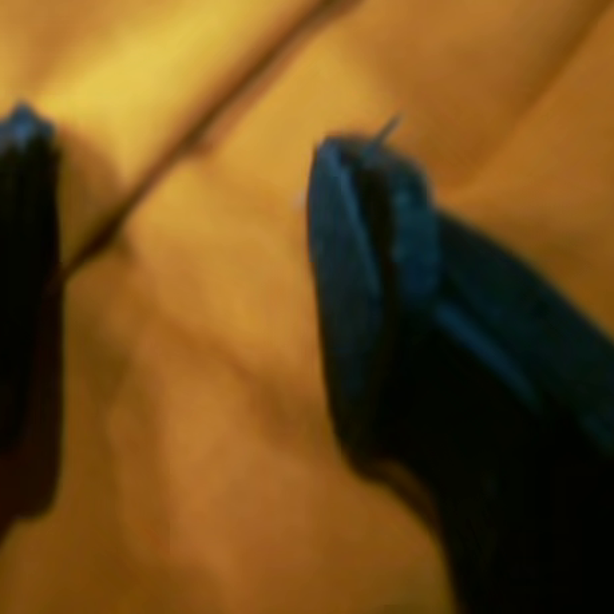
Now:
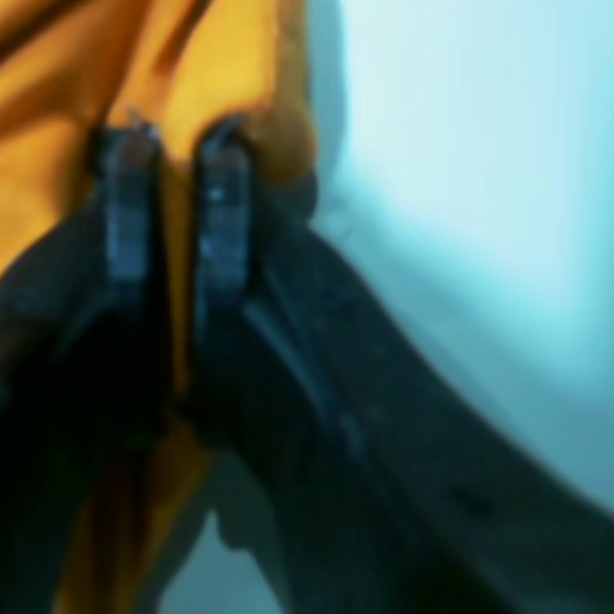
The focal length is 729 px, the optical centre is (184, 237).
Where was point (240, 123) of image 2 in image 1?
moved
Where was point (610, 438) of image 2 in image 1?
out of view
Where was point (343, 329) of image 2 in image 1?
on the gripper
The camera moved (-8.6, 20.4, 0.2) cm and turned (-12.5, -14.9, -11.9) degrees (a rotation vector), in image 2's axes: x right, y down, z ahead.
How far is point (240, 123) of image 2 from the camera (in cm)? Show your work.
Match in image 1: it moved, so can't triangulate
Depth by eye ≈ 10.4 cm
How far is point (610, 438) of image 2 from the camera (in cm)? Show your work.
Match in image 1: out of view, so can't triangulate
Depth by eye ≈ 10.5 cm
